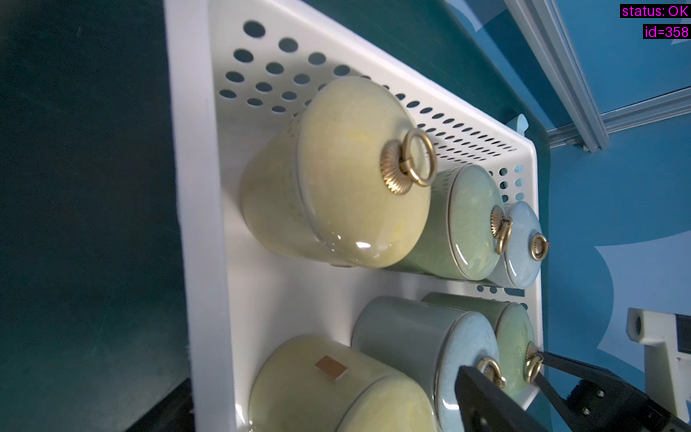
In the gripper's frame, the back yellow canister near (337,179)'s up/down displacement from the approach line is 6 centimeters up.
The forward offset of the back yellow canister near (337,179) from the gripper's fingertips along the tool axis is 3 centimeters.
